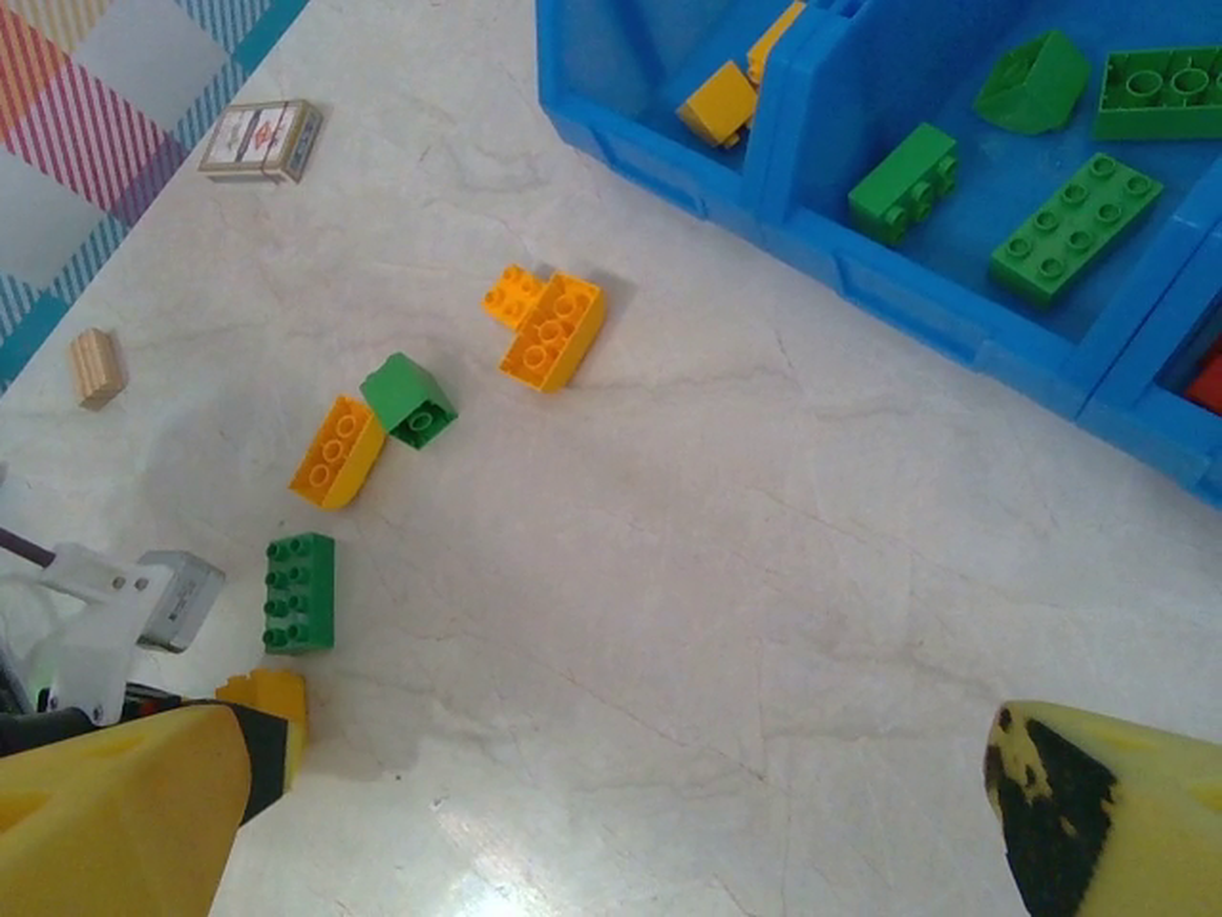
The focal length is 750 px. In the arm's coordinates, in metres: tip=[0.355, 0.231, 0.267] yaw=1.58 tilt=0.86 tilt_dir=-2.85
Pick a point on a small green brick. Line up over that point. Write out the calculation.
Small green brick: at (1110, 195)
Where the gripper would land: (797, 738)
Offset right in the picture: about 0.155 m
Offset up in the picture: about 0.215 m
Picture right, in the arm's axes = (cos(yaw), sin(yaw)) = (cos(1.58), sin(1.58)) = (-0.009, 1.000)
Picture up, in the arm's axes = (-sin(yaw), cos(yaw)) = (-1.000, -0.009)
Move = offset right * picture right + offset up * picture up = 0.155 * (-0.009, 1.000) + 0.215 * (-1.000, -0.009) = (-0.216, 0.153) m
New position = tip + move = (0.355, 0.231) + (-0.216, 0.153) = (0.139, 0.384) m
Distance to move = sqrt((-0.216)^2 + 0.153^2) = 0.265 m
Lined up before moving (within 0.02 m)? 0.265 >= 0.02, so no
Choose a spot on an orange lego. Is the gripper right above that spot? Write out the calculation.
Orange lego: at (350, 440)
Where the gripper would land: (797, 738)
Offset right in the picture: about -0.234 m
Offset up in the picture: about 0.164 m
Picture right, in the arm's axes = (cos(yaw), sin(yaw)) = (cos(1.58), sin(1.58)) = (-0.009, 1.000)
Picture up, in the arm's axes = (-sin(yaw), cos(yaw)) = (-1.000, -0.009)
Move = offset right * picture right + offset up * picture up = -0.234 * (-0.009, 1.000) + 0.164 * (-1.000, -0.009) = (-0.162, -0.235) m
New position = tip + move = (0.355, 0.231) + (-0.162, -0.235) = (0.193, -0.004) m
Distance to move = sqrt((-0.162)^2 + (-0.235)^2) = 0.285 m
Lined up (within 0.02 m)? 0.285 >= 0.02, so no
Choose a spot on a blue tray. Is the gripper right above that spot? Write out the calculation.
Blue tray: at (863, 71)
Where the gripper would land: (797, 738)
Offset right in the picture: about 0.060 m
Offset up in the picture: about 0.253 m
Picture right, in the arm's axes = (cos(yaw), sin(yaw)) = (cos(1.58), sin(1.58)) = (-0.009, 1.000)
Picture up, in the arm's axes = (-sin(yaw), cos(yaw)) = (-1.000, -0.009)
Move = offset right * picture right + offset up * picture up = 0.060 * (-0.009, 1.000) + 0.253 * (-1.000, -0.009) = (-0.254, 0.058) m
New position = tip + move = (0.355, 0.231) + (-0.254, 0.058) = (0.101, 0.289) m
Distance to move = sqrt((-0.254)^2 + 0.058^2) = 0.261 m
Lined up (within 0.02 m)? 0.261 >= 0.02, so no
